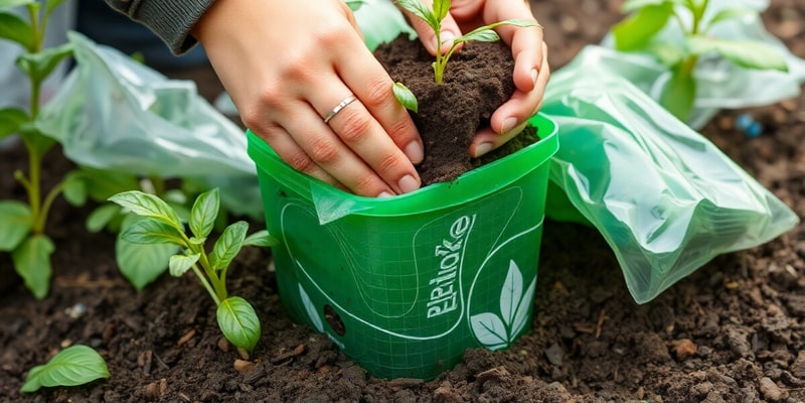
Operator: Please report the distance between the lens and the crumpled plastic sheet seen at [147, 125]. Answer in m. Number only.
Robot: 0.856
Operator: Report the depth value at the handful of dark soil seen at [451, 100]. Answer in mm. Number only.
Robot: 661
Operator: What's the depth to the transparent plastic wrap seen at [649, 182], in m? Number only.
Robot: 0.756
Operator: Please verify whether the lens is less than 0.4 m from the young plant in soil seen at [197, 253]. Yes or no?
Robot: No.
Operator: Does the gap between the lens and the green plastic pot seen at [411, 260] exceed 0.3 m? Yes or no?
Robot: Yes.
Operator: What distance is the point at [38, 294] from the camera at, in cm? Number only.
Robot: 85.4
